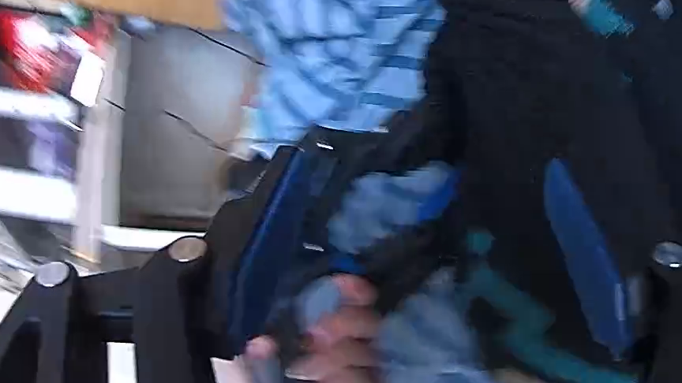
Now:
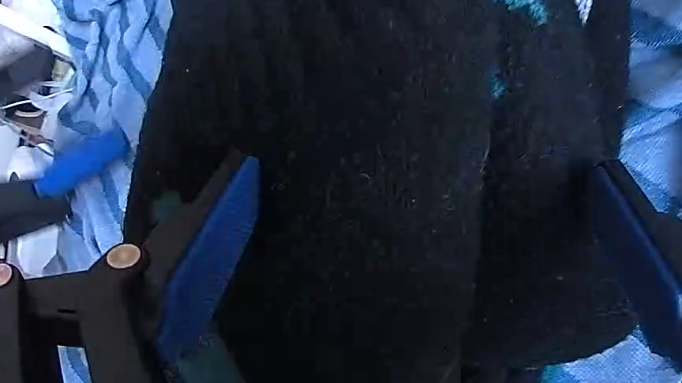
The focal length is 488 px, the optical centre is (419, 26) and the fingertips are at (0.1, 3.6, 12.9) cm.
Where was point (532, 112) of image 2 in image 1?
[657, 100]
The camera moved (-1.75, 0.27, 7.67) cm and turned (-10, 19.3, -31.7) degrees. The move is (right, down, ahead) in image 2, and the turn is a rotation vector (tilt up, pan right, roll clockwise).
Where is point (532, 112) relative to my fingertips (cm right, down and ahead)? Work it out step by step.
Match in image 1: (657, 100)
Lens distortion: too large to triangulate
Estimated depth: about 12.3 cm
Right of the camera = (x - centre x) * depth / focal length = (532 - 419) * 12.3 / 488 = 2.8 cm
Down from the camera = (y - centre y) * depth / focal length = (112 - 26) * 12.3 / 488 = 2.2 cm
Offset = (right, down, depth) - fingertips = (2.8, 2.2, 12.3) - (0.1, 3.6, 12.9) = (2.7, -1.4, -0.6) cm
Would the fingertips close on that exact spot? maybe
